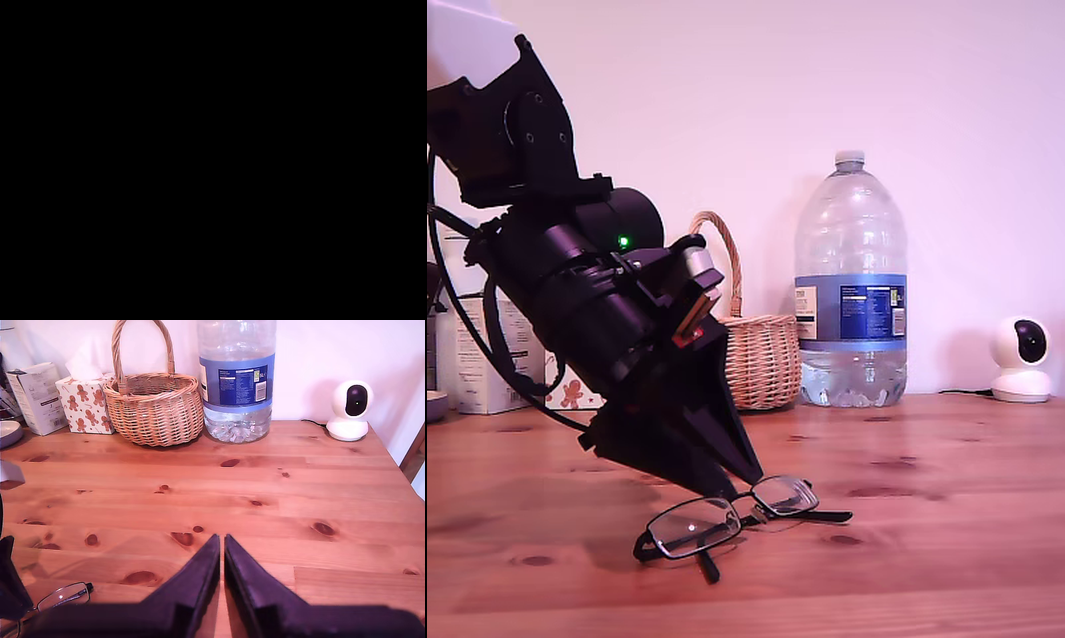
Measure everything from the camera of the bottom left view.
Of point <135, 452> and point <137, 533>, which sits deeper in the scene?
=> point <135, 452>
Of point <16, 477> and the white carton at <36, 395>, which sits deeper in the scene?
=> the white carton at <36, 395>
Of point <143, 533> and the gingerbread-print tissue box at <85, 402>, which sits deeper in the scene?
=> the gingerbread-print tissue box at <85, 402>
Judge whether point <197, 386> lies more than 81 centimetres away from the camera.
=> no
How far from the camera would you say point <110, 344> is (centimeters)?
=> approx. 71.1 centimetres
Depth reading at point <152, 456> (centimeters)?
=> approx. 63.9 centimetres
